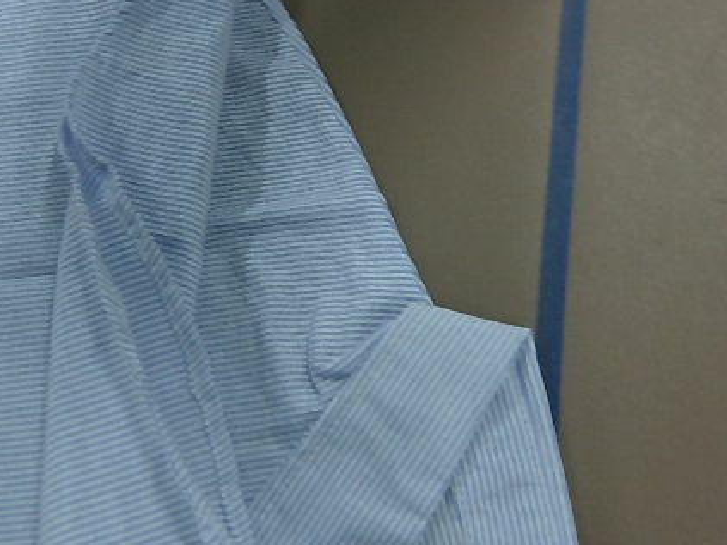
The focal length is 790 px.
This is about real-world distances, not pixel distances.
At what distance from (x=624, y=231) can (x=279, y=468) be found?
6.02 inches

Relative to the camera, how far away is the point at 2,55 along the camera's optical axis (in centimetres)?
32.8

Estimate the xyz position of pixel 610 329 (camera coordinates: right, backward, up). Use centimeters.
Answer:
(8.8, -29.1, -2.0)

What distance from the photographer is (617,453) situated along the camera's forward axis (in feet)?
0.917

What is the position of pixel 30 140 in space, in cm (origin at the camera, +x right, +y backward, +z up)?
(-13.8, -32.1, 5.5)

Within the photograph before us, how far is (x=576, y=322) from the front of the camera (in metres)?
0.293

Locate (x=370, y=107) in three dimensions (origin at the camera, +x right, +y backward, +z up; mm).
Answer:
(3, -320, 67)

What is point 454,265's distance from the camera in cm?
30.0

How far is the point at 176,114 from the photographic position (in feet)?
1.038

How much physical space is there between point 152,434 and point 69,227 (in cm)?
8.5

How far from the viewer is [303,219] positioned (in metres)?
0.306

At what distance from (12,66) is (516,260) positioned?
0.737 feet

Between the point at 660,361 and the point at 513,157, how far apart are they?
92 mm

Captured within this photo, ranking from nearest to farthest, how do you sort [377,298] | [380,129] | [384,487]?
1. [384,487]
2. [377,298]
3. [380,129]

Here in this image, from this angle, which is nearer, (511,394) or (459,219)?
(511,394)

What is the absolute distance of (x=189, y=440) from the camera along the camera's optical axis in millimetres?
284

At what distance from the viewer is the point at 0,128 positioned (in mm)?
322

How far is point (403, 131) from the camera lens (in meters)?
0.316

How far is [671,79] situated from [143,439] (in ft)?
0.802

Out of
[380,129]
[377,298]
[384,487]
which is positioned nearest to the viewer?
[384,487]

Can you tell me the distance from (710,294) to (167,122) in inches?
8.52

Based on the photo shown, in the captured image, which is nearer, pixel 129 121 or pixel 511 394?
pixel 511 394

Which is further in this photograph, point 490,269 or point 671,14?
point 671,14
